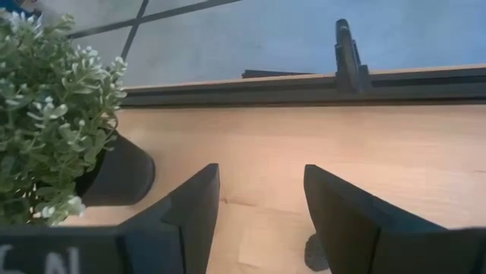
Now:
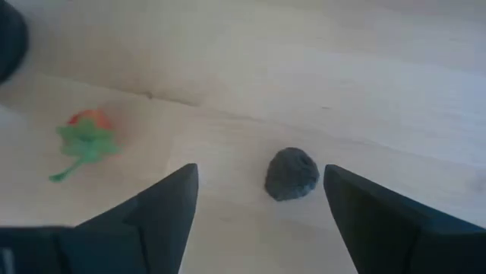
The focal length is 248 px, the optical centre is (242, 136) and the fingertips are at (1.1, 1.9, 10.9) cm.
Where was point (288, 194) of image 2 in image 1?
[321, 266]
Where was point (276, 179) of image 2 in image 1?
[310, 256]
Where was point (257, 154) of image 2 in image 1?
[296, 238]
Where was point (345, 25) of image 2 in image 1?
[347, 144]
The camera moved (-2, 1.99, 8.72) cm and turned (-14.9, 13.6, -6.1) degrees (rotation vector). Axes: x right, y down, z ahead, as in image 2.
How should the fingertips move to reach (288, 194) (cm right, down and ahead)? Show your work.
Same point in image 1: (321, 266)
Lens distortion: small
Corrected for the turn = (321, 266) rotated by (14.9, -13.6, 6.1) degrees = (246, 192)
Disparity in x = 246 - 288 = -42 px
Pixels from centre = 246 - 242 = 4 px
Depth = (focal length * move right - pixels from centre * move ahead) / disparity = (248 * (-2) - 4 * 8.72) / (-42) = (-496 - 34.88) / (-42) = -530.88 / (-42) = 12.6 cm
Right of the camera = (x - centre x) * depth / focal length = (288 - 242) * 12.6 / 248 = 2.3 cm
Down from the camera = (y - centre y) * depth / focal length = (194 - 136) * 12.6 / 248 = 2.9 cm
Offset = (right, down, depth) - fingertips = (2.3, 2.9, 12.6) - (1.1, 1.9, 10.9) = (1.2, 1.0, 1.7) cm
Is that point where the fingertips would close? maybe
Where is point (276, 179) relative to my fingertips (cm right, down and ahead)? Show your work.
Same point in image 1: (310, 256)
Lens distortion: small
Corrected for the turn = (310, 256) rotated by (14.9, -13.6, 6.1) degrees = (238, 184)
Disparity in x = 238 - 276 = -38 px
Pixels from centre = 238 - 242 = -4 px
Depth = (focal length * move right - pixels from centre * move ahead) / disparity = (248 * (-2) - (-4) * 8.72) / (-38) = (-496 - (-34.88)) / (-38) = -461.12 / (-38) = 12.1 cm
Right of the camera = (x - centre x) * depth / focal length = (276 - 242) * 12.1 / 248 = 1.7 cm
Down from the camera = (y - centre y) * depth / focal length = (179 - 136) * 12.1 / 248 = 2.1 cm
Offset = (right, down, depth) - fingertips = (1.7, 2.1, 12.1) - (1.1, 1.9, 10.9) = (0.6, 0.2, 1.2) cm
Is that point where the fingertips would close? maybe
